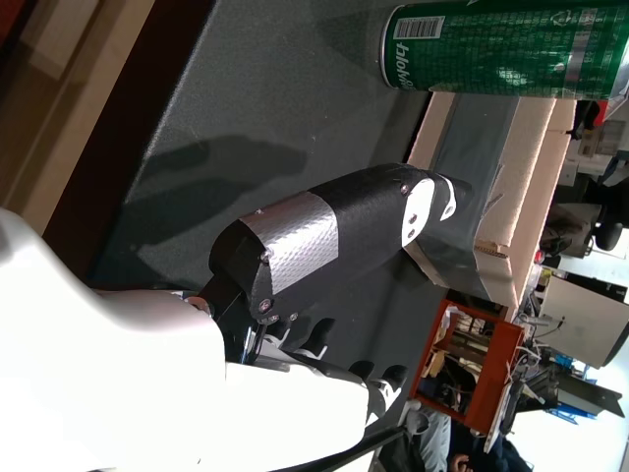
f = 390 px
I need to know which is nearer the camera, the spot at pixel (492,183) or the spot at pixel (105,189).
=> The spot at pixel (105,189)
I need to know which is nearer the camera, the spot at pixel (531,154) or the spot at pixel (537,80).
=> The spot at pixel (537,80)
I need to know which is nearer the camera, the spot at pixel (577,39) or the spot at pixel (556,106).
=> The spot at pixel (577,39)
Is the camera more than 97 mm away from the spot at pixel (547,23)?
=> Yes
